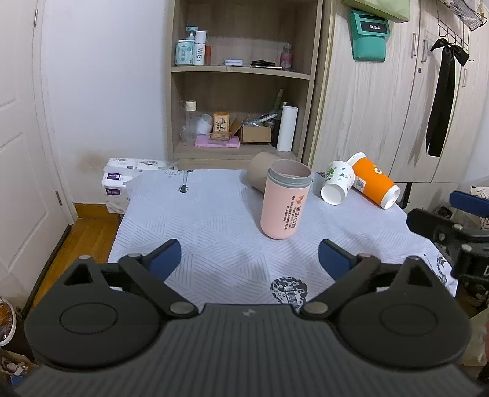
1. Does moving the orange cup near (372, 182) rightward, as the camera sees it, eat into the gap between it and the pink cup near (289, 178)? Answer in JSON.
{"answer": "no"}
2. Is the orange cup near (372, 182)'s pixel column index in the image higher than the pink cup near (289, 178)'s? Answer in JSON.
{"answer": "yes"}
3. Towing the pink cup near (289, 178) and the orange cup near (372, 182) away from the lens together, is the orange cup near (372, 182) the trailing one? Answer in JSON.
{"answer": "no"}
